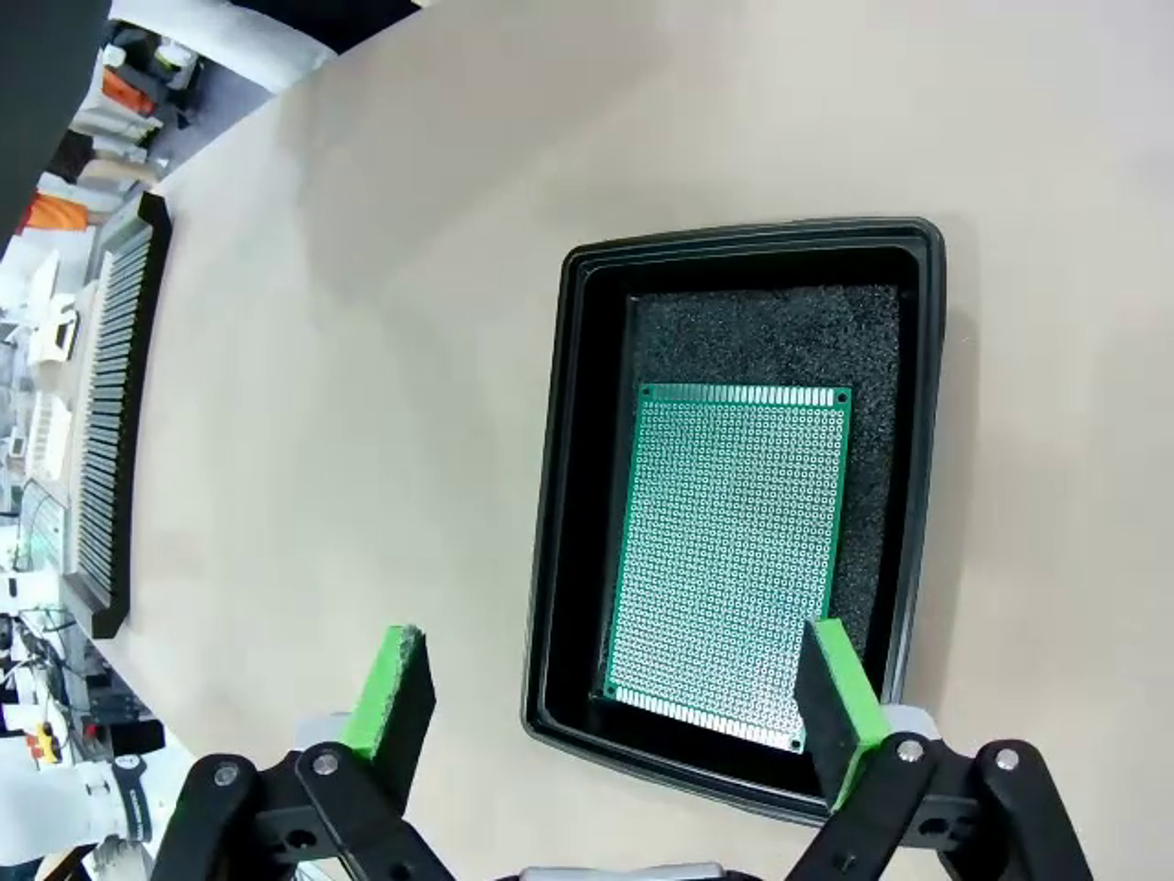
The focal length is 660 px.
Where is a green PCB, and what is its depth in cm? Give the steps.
Position in the image: (732, 557)
Opposite edges: (704, 728), (746, 385)
Size in pixels = √((746 − 704)² + (728 − 385)²) = 346 px
Real size ≈ 12.3 cm
Distance from the camera = focal length × real size / size in pixels = 660 × 12.3 / 346 = 23.5 cm
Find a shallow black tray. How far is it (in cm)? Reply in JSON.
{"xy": [578, 461], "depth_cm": 24.2}
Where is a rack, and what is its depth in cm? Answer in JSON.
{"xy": [116, 423], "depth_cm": 57.1}
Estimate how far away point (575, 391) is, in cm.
24.1
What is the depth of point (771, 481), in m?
0.216
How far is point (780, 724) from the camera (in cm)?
20.5
